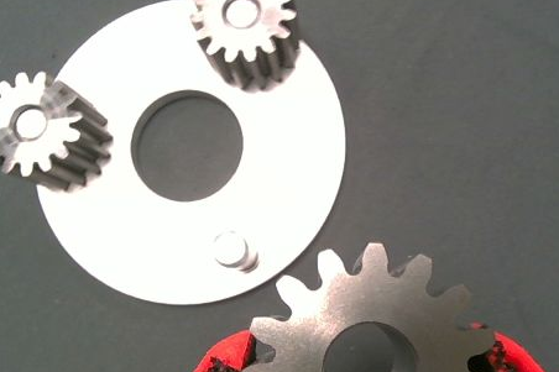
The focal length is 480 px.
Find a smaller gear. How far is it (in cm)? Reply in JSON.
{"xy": [47, 136], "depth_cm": 18.6}
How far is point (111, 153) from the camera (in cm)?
21.2
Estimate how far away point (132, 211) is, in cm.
21.0
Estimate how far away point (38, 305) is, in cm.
21.1
